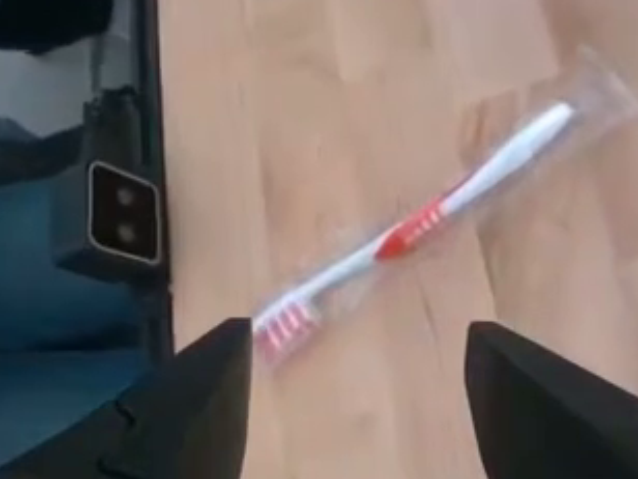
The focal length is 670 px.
Between pixel x=510, y=19 and pixel x=61, y=94, the greater distance from the camera belongs to pixel x=61, y=94.
From pixel x=510, y=19 to pixel x=396, y=36 it is 5.1 centimetres.
Pixel x=280, y=349 appears at a camera distance of 29.0 centimetres.
